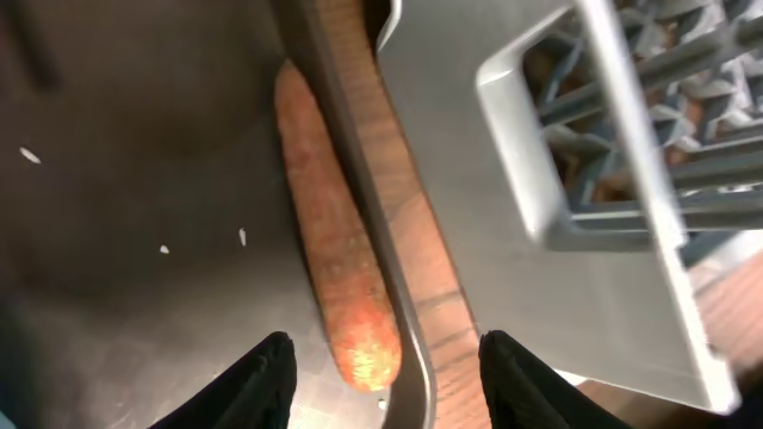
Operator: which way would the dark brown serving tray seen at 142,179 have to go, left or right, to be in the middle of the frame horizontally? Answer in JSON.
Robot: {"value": "right"}
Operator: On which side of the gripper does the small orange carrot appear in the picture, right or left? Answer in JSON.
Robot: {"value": "left"}
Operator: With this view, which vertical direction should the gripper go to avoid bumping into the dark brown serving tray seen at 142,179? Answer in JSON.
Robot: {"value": "down"}
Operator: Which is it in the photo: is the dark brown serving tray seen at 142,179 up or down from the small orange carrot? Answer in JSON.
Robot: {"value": "up"}
